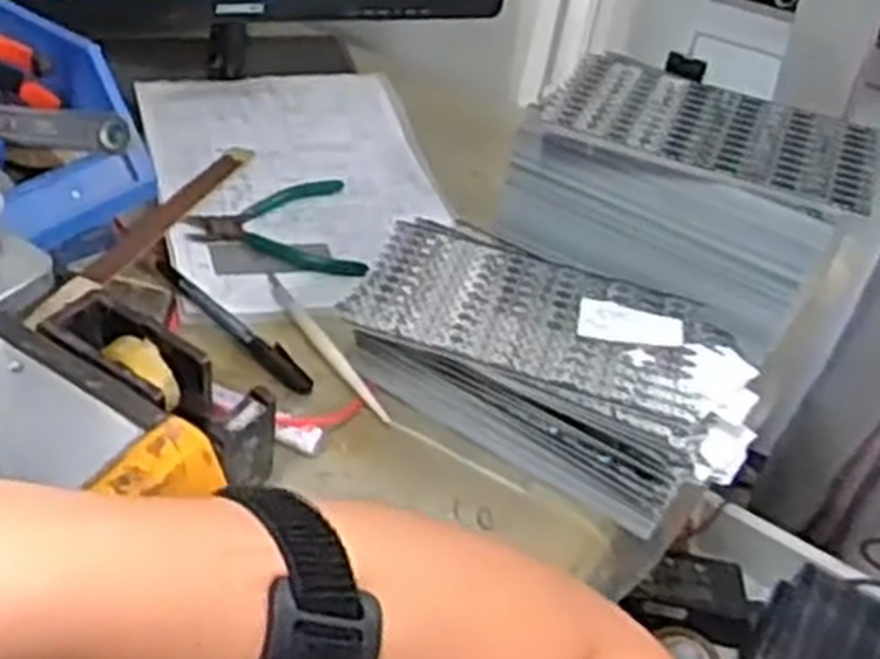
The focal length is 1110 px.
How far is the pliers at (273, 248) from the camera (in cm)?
77.5
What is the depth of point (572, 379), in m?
0.624
